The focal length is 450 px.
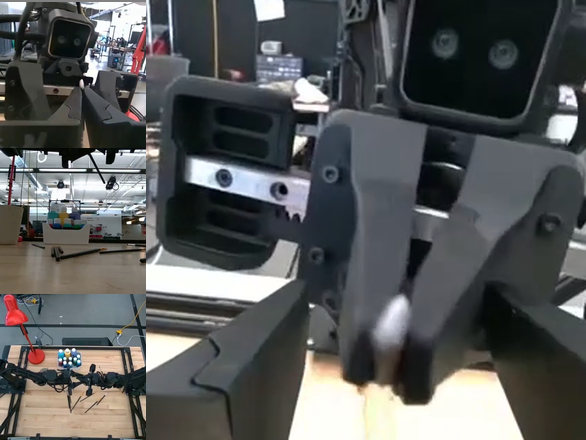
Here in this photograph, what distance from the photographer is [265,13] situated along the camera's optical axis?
14.279 feet

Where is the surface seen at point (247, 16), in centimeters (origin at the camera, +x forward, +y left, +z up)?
(435.3, 115.0, 197.0)

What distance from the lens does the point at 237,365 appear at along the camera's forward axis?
0.066m

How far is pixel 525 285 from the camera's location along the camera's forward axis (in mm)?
116

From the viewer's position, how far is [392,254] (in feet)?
0.301

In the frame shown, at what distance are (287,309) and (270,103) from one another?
3.15 inches

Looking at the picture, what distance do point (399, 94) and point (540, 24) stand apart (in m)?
0.046

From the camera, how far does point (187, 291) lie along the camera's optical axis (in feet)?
2.116

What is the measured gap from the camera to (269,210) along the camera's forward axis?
156 millimetres

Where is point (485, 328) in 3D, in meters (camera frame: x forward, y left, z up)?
(0.104, -0.028, -0.025)

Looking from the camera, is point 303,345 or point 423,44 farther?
point 423,44

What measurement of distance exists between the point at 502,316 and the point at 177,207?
0.368 ft

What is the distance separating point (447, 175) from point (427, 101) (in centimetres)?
2.8

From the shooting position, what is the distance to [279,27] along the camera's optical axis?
4.389 meters

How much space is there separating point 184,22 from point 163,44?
28.6cm

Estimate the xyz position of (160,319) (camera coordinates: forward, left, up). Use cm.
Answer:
(56.9, 26.3, -12.7)

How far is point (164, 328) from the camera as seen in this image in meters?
0.566

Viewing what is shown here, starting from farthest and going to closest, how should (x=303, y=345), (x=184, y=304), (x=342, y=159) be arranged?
(x=184, y=304)
(x=342, y=159)
(x=303, y=345)

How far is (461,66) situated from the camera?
14.3cm

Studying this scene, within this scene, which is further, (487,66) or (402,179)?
(487,66)

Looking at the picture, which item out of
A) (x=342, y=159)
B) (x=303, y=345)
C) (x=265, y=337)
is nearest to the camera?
(x=265, y=337)

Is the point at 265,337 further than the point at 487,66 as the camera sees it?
No

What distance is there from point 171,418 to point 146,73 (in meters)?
3.838
